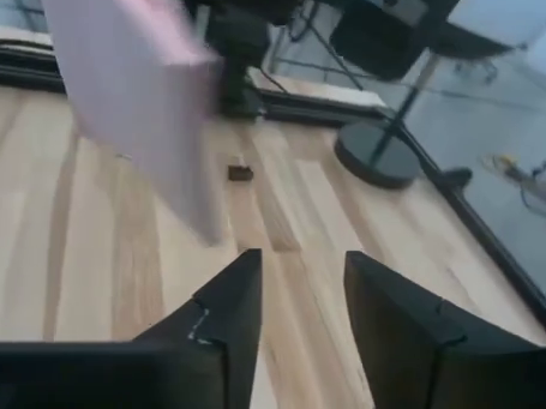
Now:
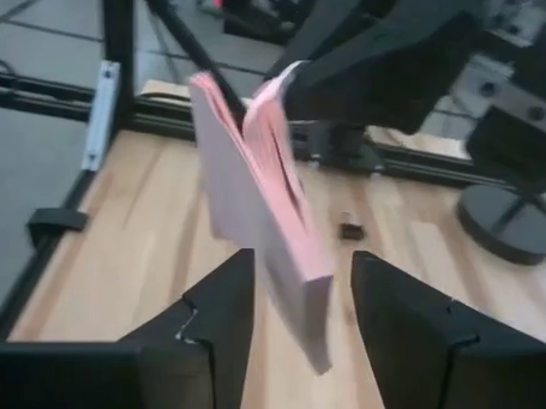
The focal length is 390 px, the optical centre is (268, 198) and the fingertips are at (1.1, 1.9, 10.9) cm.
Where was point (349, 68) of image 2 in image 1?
out of view
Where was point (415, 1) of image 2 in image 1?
out of view
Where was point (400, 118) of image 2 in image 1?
[268, 0]
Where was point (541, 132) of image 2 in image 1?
[395, 19]
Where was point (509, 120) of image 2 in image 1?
[368, 8]
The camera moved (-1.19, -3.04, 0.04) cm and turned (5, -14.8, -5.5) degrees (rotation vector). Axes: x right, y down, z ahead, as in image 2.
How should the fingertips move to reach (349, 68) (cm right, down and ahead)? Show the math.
In image 1: out of view, so can't triangulate
Depth by eye ≈ 12.7 cm
Right of the camera = (x - centre x) · depth / focal length = (349 - 268) · 12.7 / 390 = 2.6 cm
Down from the camera = (y - centre y) · depth / focal length = (68 - 198) · 12.7 / 390 = -4.2 cm
From the fingertips = (right, down, depth) - fingertips = (2.6, -4.2, 12.7) - (1.1, 1.9, 10.9) = (1.5, -6.1, 1.8) cm
Is that point where the fingertips would close? no
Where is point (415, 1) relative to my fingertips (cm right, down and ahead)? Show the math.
In image 1: out of view, so can't triangulate
Depth by eye ≈ 14.1 cm
Right of the camera = (x - centre x) · depth / focal length = (415 - 268) · 14.1 / 390 = 5.3 cm
Down from the camera = (y - centre y) · depth / focal length = (1 - 198) · 14.1 / 390 = -7.1 cm
From the fingertips = (right, down, depth) - fingertips = (5.3, -7.1, 14.1) - (1.1, 1.9, 10.9) = (4.2, -9.0, 3.2) cm
Is that point where the fingertips would close? no
